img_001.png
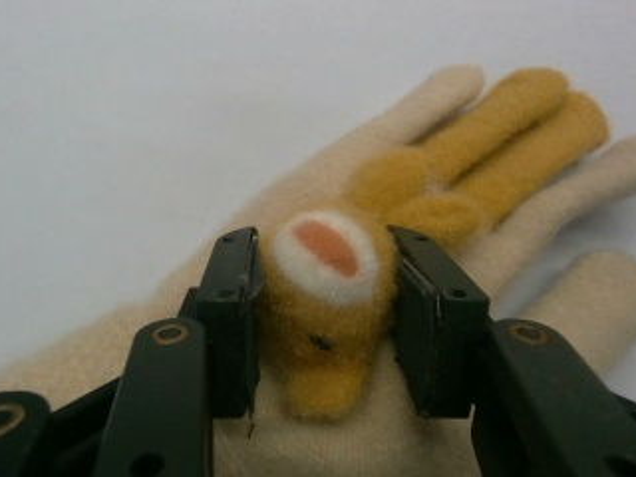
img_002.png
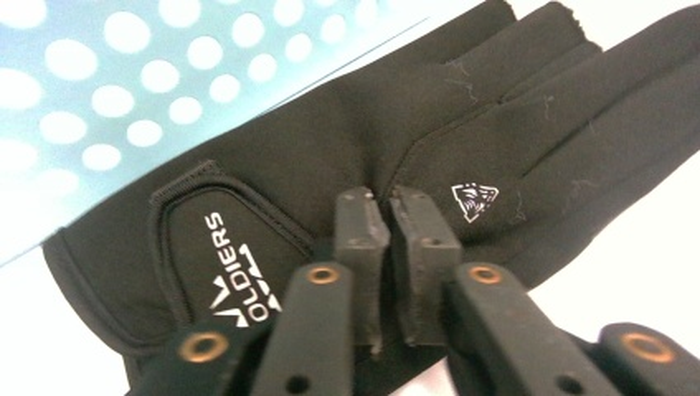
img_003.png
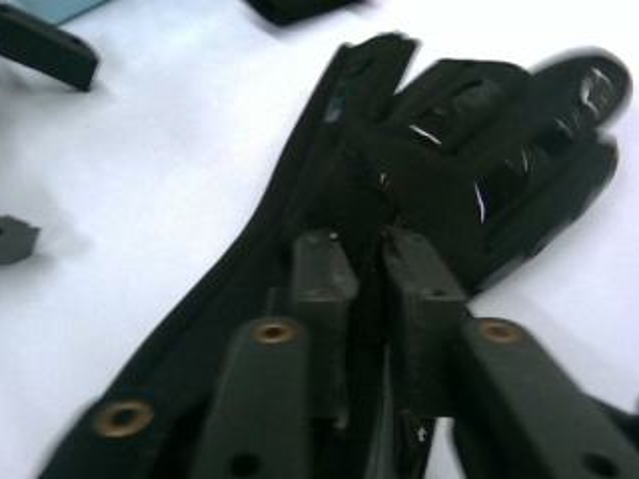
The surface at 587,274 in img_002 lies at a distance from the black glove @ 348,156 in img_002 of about 7.1 cm.
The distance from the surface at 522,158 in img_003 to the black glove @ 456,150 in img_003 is 1.7 cm.
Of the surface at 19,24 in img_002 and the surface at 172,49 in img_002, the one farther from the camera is the surface at 172,49 in img_002.
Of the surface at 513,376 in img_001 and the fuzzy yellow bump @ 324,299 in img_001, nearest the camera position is the surface at 513,376 in img_001.
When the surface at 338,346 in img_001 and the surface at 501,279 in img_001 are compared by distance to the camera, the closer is the surface at 338,346 in img_001.
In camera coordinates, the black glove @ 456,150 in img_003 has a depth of 11.7 cm.
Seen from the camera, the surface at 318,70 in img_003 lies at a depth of 19.6 cm.
